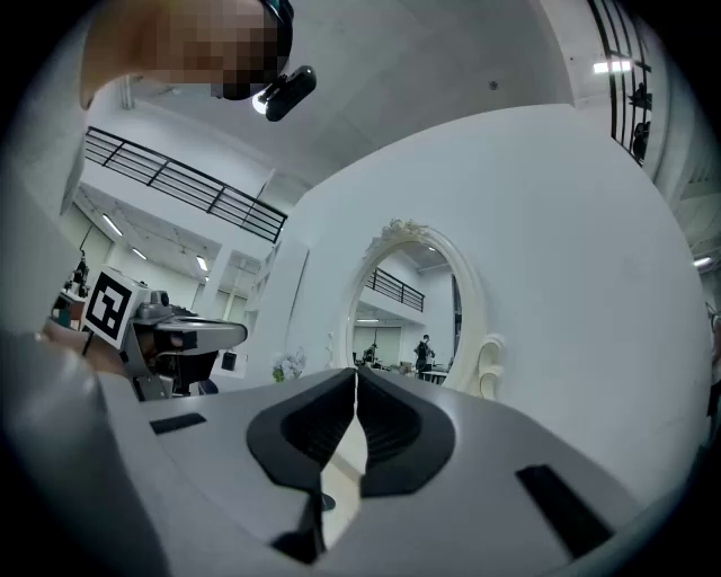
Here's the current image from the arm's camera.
The distance from the camera to point 509,255 is 338 millimetres.
The difference in camera distance, point 323,340 minus point 499,257, is 432 millimetres.
The range from the camera to point 382,157 is 1111 millimetres.
From where the picture was taken, point 499,320 is about 312 millimetres away.
